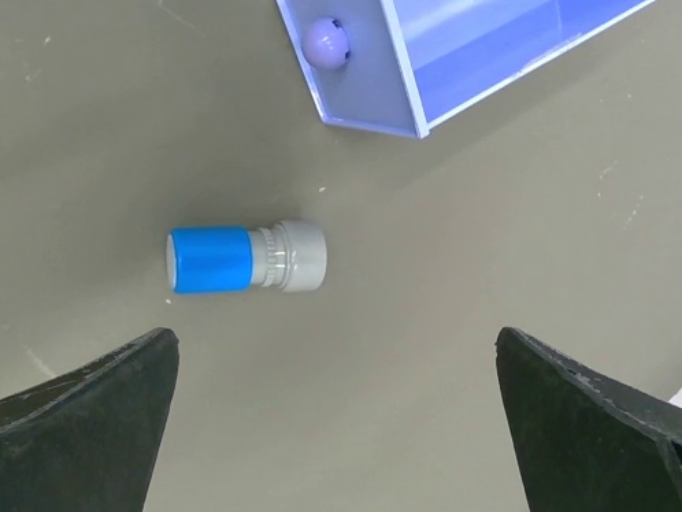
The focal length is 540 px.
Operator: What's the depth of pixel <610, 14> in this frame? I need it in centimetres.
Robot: 24.0 cm
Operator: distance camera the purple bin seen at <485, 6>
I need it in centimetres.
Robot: 28.0 cm
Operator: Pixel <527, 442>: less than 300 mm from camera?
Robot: yes
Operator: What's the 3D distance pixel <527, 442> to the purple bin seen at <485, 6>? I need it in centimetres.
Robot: 23.7 cm
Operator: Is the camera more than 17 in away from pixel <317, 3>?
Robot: no
